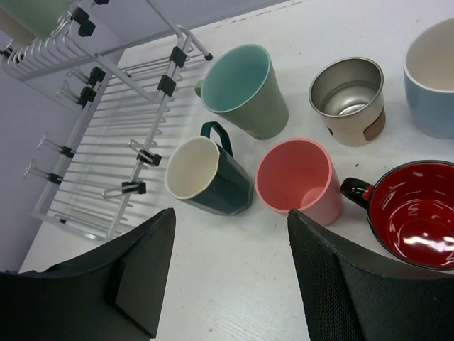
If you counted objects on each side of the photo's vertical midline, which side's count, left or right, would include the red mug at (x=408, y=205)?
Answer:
right
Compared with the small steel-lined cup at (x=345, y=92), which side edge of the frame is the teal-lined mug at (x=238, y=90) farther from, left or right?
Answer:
right
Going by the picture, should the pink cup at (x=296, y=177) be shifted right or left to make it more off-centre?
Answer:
right
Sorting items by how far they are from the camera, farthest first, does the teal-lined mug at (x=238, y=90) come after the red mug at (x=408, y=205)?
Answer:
no
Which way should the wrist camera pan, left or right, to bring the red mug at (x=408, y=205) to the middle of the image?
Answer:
right
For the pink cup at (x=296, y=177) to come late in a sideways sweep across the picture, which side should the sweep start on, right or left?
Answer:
left
